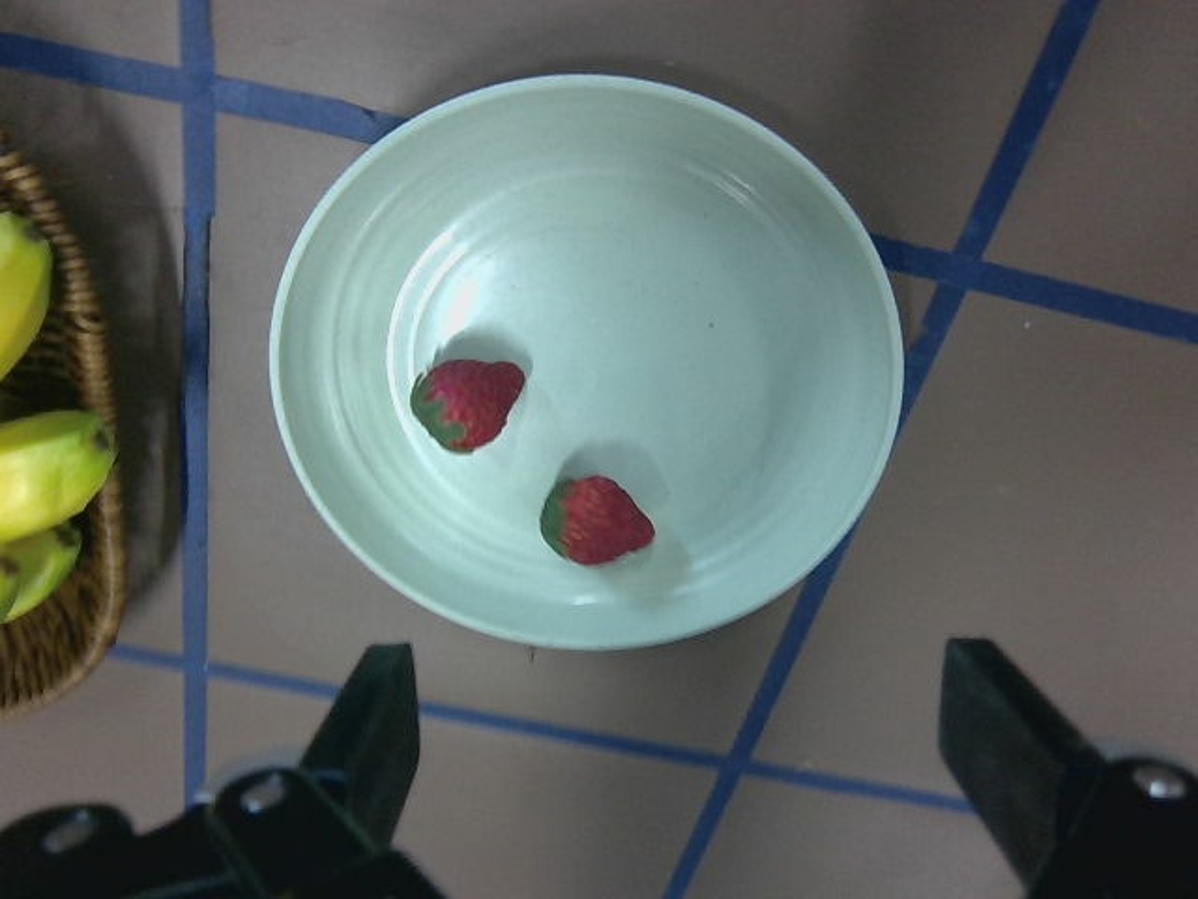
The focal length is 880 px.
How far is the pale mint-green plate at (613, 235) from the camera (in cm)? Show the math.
Physical size: about 19.2 cm
Edges: (270, 361), (901, 361)
Size in the image = 901 - 270 = 631 px
Distance = focal length * physical size / size in the image = 880 * 19.2 / 631 = 26.8 cm
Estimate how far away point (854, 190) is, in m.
0.266
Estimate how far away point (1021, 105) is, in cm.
25.3
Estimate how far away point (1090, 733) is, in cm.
37.6
